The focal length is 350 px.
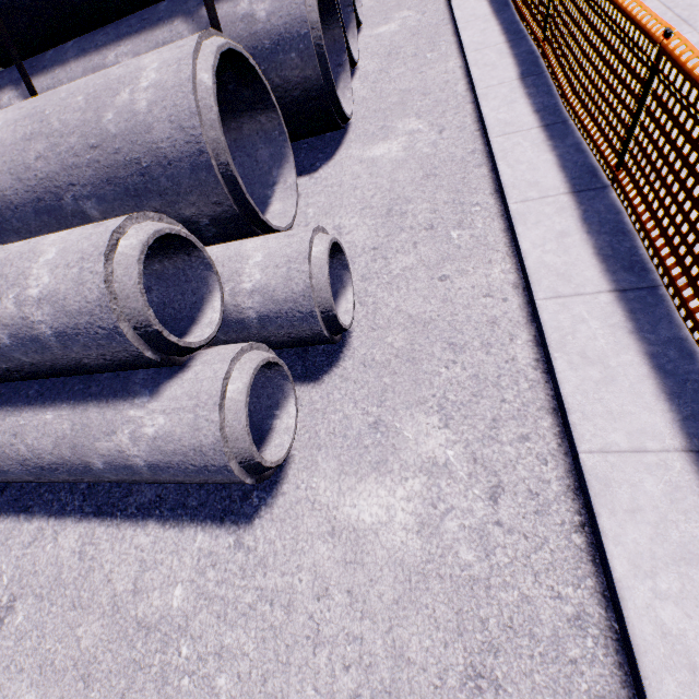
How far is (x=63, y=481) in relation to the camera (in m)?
2.85

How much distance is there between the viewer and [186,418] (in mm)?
2266

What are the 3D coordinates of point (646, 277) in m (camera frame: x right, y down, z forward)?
(2.31, -0.56, 2.72)

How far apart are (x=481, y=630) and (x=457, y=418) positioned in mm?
1285

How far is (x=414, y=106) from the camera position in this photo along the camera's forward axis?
212 inches

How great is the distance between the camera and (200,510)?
288 cm

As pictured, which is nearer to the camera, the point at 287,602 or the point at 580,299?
the point at 287,602

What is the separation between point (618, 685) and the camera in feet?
5.81

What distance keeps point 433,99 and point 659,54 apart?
3.48 metres

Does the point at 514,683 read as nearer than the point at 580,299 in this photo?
Yes

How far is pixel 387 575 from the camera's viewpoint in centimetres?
229

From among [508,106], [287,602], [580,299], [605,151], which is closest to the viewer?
[287,602]

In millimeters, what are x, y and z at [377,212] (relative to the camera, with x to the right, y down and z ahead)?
(341, -1678, 4277)

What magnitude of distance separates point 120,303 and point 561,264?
3.33 m

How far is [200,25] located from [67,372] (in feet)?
15.5

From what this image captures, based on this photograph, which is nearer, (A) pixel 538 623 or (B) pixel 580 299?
(A) pixel 538 623

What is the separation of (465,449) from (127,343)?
237cm

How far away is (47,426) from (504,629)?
333 cm

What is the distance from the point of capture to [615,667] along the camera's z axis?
71.0 inches

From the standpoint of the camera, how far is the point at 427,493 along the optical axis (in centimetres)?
248

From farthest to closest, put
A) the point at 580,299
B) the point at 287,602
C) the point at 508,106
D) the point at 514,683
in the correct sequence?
the point at 508,106
the point at 580,299
the point at 287,602
the point at 514,683

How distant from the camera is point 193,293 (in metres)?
2.87

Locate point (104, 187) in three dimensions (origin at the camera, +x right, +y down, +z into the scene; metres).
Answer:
(-2.43, -1.61, 3.47)
